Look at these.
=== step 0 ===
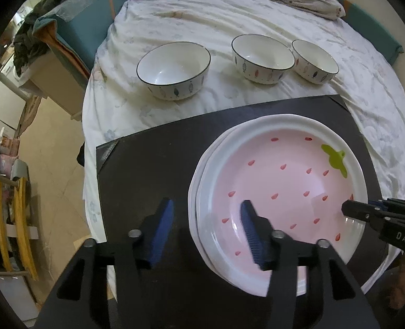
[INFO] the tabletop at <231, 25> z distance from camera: 29.2 cm.
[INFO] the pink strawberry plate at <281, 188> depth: 16.5 cm.
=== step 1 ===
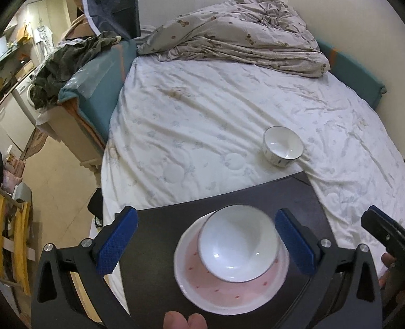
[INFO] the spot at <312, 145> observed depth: 40.0 cm.
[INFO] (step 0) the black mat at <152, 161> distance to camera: 20.7 cm.
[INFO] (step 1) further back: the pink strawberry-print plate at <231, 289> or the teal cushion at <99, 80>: The teal cushion.
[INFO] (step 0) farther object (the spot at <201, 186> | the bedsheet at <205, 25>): The bedsheet at <205, 25>.
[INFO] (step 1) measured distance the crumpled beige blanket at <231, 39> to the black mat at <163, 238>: 99.1 cm.
